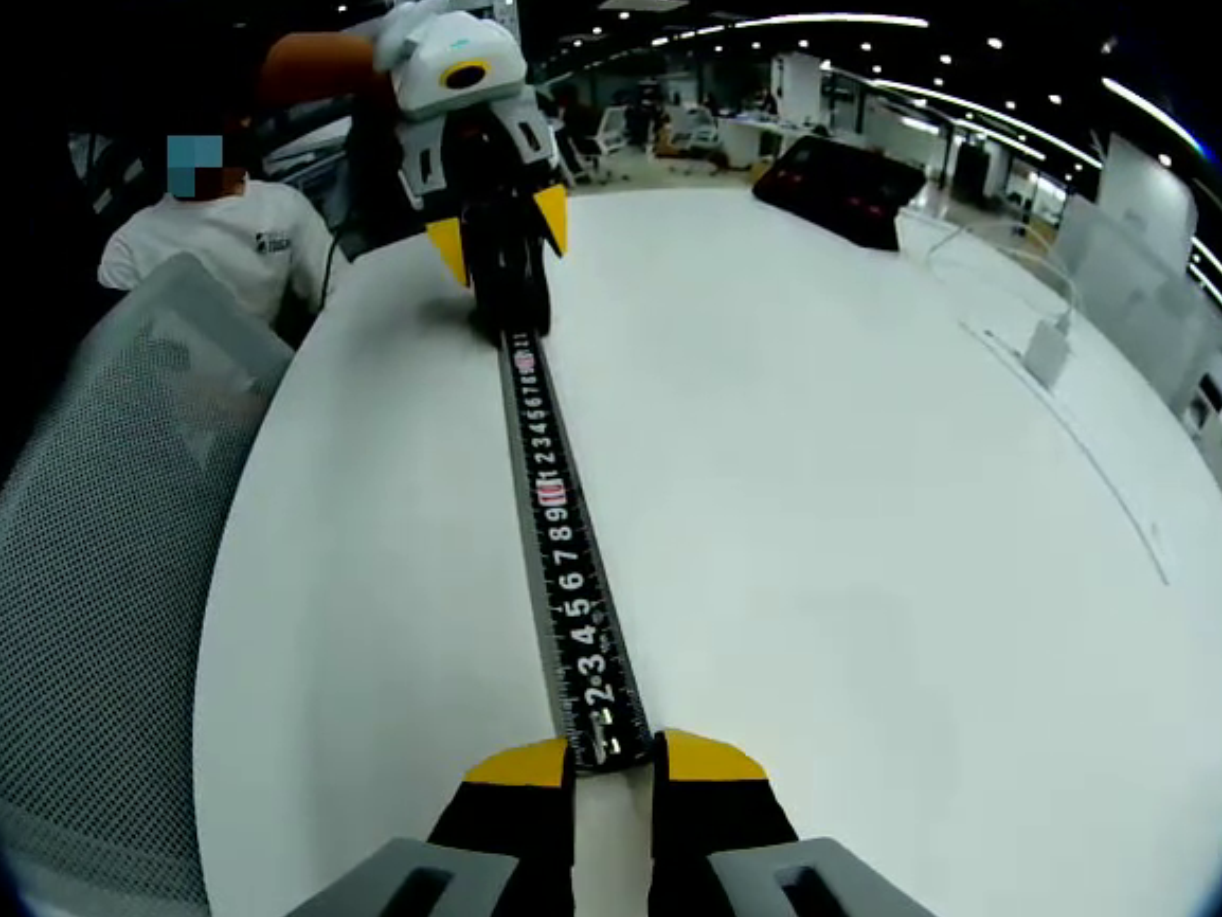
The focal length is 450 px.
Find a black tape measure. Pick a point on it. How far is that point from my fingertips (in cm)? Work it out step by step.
Where the fingertips would meet: at (627, 720), depth ≈ 12.5 cm
Black tape measure: at (589, 666), depth ≈ 13.1 cm
Ahead = object depth − fingertip depth = 13.1 − 12.5 = 0.6 cm
Right of the fingertips ≈ -1.1 cm
Down from the fingertips ≈ -1.6 cm
Total distance = √(ahead² + right² + down²) = √(0.6² + (-1.1)² + (-1.6)²) = 2.0 cm
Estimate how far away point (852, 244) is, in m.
0.358
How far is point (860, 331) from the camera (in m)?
0.245
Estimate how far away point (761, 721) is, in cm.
12.5
